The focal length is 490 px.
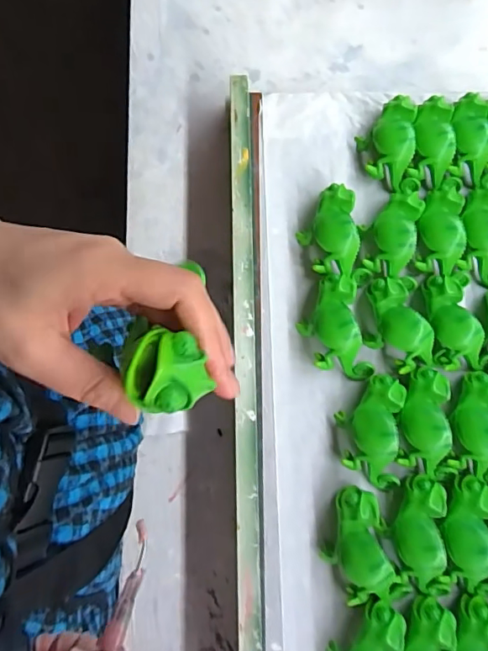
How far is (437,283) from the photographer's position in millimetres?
457

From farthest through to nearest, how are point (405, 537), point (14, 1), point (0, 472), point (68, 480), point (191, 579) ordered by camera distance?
point (14, 1) → point (191, 579) → point (405, 537) → point (68, 480) → point (0, 472)

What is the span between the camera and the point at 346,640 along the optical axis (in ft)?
1.489

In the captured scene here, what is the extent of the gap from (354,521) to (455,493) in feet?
0.317

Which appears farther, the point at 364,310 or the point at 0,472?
the point at 364,310

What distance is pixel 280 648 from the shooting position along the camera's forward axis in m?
0.458

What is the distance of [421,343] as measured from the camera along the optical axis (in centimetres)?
44.4

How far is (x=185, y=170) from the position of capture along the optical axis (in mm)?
502

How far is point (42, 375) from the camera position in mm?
213

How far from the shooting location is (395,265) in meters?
0.462

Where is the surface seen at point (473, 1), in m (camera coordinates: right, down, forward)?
(0.263, -0.372, 0.510)

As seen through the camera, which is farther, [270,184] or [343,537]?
[270,184]

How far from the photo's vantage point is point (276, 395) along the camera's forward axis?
0.474 meters

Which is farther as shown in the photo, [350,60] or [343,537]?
[350,60]

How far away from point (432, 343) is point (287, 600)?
256 mm

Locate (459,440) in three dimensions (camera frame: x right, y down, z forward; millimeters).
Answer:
(192, 98, 447)

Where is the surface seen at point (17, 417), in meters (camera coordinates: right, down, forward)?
(-0.108, 0.042, 0.250)

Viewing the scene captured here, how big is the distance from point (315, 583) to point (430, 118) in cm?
44.6

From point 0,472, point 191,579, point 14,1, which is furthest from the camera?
point 14,1

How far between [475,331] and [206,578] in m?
0.326

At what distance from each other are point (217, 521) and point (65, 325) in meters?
0.314

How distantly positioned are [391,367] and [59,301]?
0.358 metres

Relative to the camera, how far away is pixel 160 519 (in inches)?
18.71
